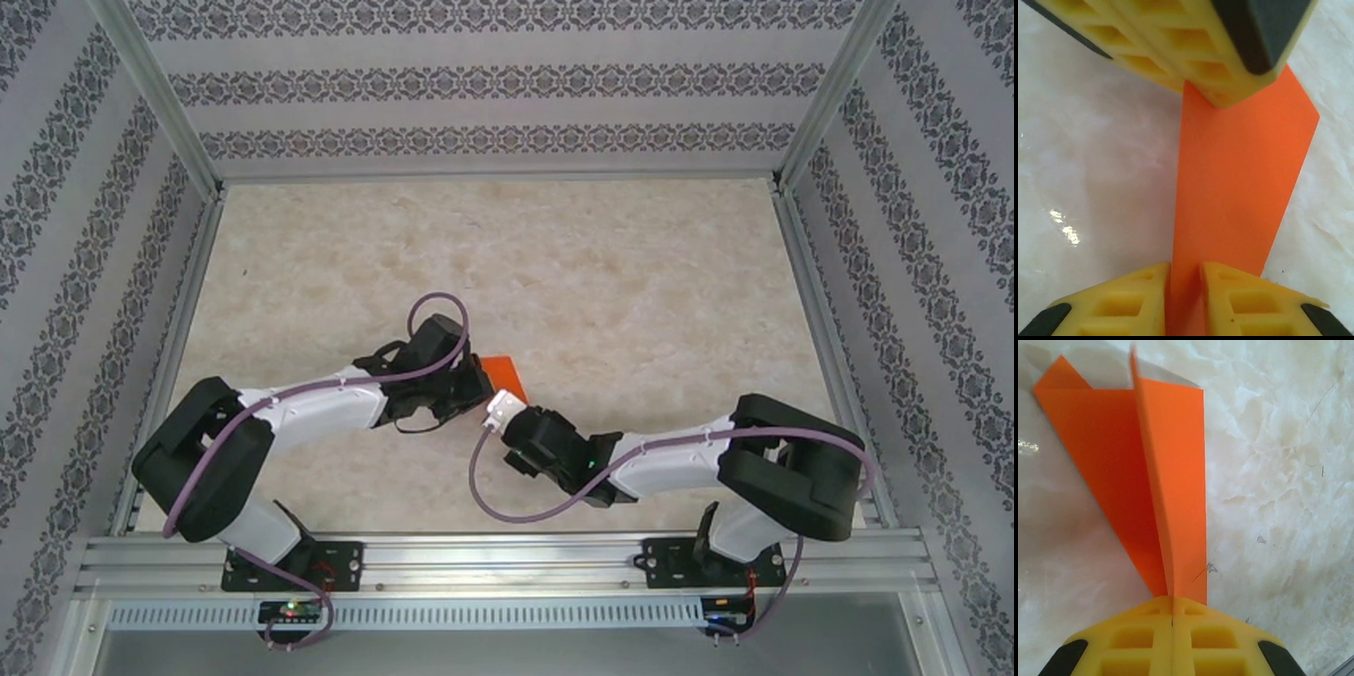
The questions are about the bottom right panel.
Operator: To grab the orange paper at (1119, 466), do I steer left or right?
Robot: left
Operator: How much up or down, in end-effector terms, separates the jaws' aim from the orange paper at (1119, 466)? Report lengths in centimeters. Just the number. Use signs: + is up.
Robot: +3.7
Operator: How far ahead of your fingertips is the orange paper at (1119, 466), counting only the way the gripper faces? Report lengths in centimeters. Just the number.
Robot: 4.5
